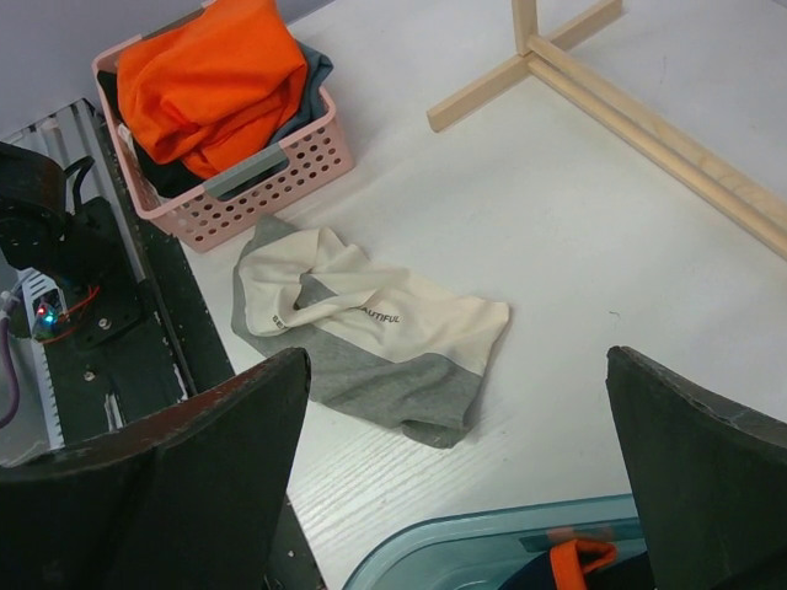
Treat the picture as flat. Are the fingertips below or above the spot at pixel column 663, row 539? above
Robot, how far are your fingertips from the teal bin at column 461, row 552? 9.0 in
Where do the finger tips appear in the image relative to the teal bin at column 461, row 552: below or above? above
